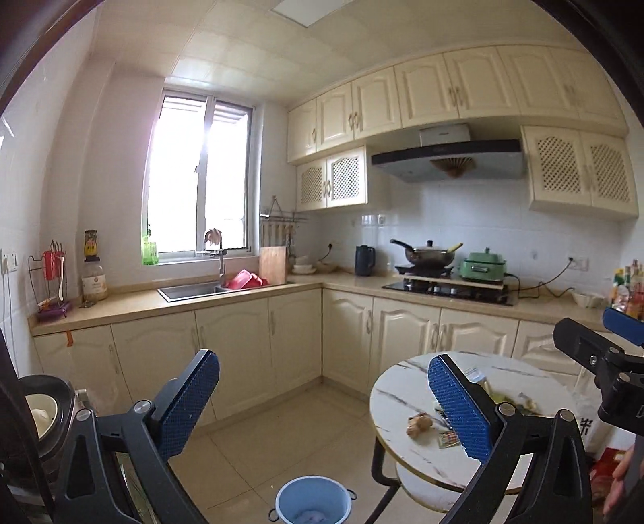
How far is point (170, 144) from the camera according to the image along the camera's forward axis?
1.482 metres

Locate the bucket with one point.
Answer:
(313,502)

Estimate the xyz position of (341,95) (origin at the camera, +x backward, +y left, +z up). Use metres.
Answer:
(-1.435, -0.134, 1.301)

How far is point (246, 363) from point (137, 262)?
93.4 centimetres

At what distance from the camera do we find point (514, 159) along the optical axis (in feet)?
2.873

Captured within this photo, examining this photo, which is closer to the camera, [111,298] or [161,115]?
[111,298]

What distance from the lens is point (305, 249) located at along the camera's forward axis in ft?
7.266

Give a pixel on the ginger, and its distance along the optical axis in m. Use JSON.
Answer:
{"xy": [419, 424], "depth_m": 0.393}

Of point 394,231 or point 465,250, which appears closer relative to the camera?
point 465,250

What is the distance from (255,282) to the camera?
1490 millimetres

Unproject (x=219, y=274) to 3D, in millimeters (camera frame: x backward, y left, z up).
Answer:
(-1691, 721, 62)

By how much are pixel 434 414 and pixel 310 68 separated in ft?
7.138

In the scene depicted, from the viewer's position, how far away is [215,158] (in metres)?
1.717

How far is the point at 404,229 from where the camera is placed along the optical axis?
1709 millimetres

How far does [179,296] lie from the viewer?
1.198 meters

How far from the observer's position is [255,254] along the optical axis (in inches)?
72.13

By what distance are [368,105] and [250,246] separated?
1327mm

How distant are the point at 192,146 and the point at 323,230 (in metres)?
1.327

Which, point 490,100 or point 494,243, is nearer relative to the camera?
point 490,100
